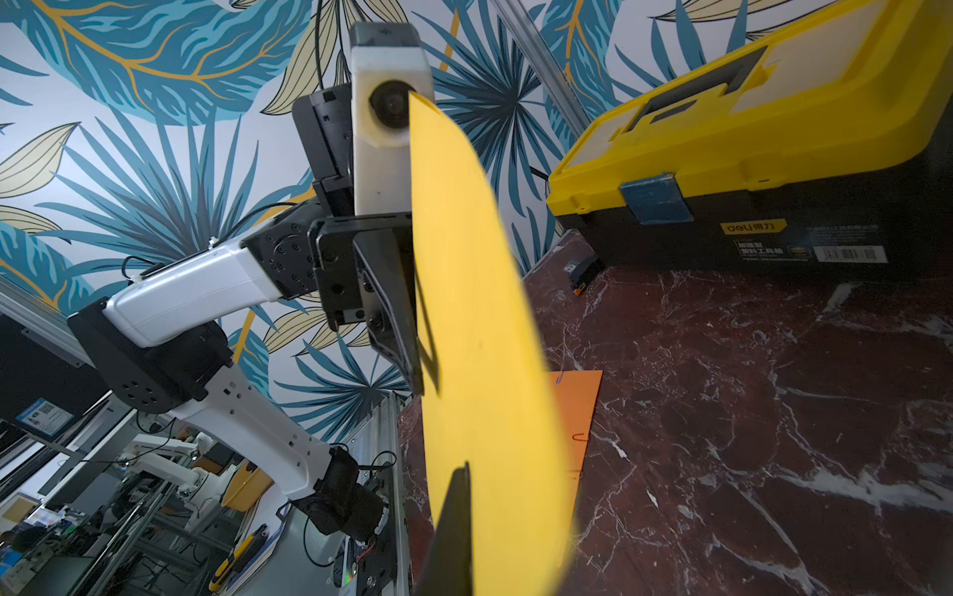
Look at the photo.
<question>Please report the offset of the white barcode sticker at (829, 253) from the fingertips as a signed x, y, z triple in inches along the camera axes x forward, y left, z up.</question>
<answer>(8.0, -12.7, 3.3)</answer>
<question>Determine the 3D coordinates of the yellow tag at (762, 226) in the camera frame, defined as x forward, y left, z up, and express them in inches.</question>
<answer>(12.6, -11.1, 2.3)</answer>
